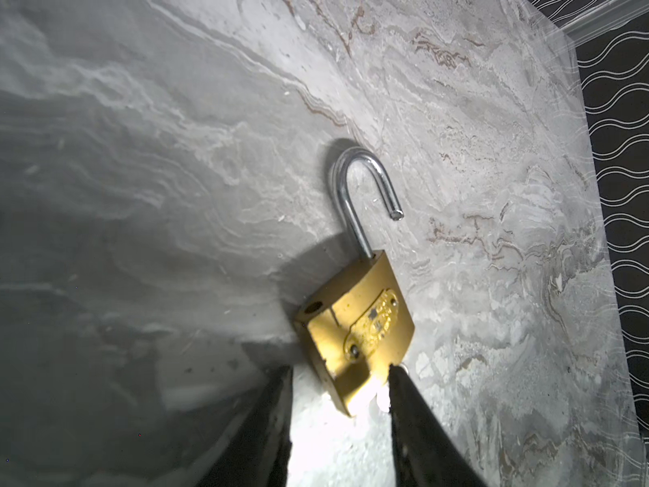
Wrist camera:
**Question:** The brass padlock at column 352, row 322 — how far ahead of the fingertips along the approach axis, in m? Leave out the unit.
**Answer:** 0.013

